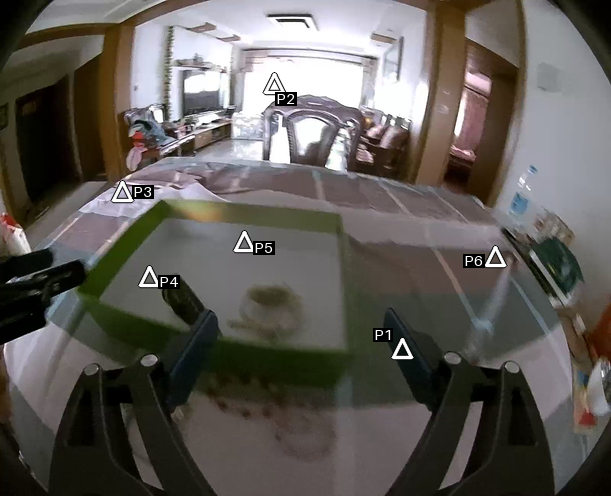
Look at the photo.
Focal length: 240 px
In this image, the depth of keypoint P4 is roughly 273 millimetres.
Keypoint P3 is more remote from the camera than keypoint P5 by 172 millimetres.
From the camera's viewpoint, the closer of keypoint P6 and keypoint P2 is keypoint P6.
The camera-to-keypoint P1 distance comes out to 85 millimetres.
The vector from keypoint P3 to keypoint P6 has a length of 974 millimetres.
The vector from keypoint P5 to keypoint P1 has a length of 278 millimetres.
